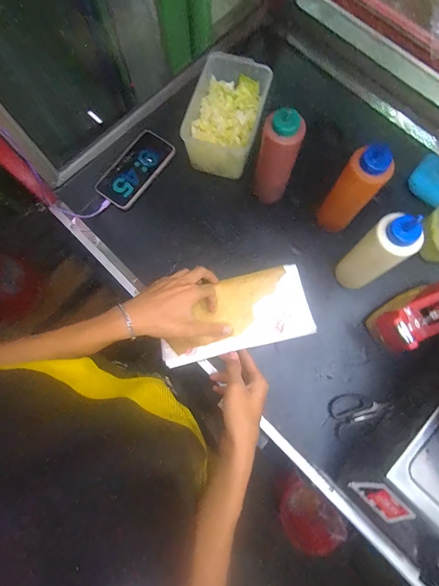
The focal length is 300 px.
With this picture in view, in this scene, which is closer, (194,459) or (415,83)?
(194,459)

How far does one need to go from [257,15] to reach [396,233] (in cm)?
62.7

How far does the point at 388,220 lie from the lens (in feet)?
1.30

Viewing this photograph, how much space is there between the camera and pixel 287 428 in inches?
19.62

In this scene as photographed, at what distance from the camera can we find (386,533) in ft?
1.49

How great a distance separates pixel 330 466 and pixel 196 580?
0.796ft

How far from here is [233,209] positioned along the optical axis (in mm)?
623

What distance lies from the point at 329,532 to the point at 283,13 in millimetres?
1536

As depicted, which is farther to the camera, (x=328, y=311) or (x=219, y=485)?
(x=328, y=311)

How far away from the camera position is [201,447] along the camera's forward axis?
400 millimetres

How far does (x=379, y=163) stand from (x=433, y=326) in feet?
0.85

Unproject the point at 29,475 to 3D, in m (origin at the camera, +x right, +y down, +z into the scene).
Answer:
(-0.167, 0.161, 0.266)

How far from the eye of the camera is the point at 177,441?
360 mm

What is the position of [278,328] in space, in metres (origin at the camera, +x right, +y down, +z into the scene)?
(0.103, 0.062, 0.528)

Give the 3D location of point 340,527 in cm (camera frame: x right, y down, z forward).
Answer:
(42.7, 82.5, 106.3)

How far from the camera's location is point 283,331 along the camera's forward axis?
52.6 cm

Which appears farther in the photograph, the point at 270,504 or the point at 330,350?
the point at 270,504

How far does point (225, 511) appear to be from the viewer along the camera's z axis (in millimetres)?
370

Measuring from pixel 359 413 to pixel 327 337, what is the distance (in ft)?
0.43

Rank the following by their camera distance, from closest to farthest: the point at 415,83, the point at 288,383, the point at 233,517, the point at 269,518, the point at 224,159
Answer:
the point at 233,517
the point at 288,383
the point at 224,159
the point at 415,83
the point at 269,518

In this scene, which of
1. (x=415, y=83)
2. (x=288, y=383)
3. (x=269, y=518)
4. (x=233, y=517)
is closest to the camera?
(x=233, y=517)

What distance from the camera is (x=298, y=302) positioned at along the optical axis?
0.55m

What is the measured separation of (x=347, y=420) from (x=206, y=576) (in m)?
0.29
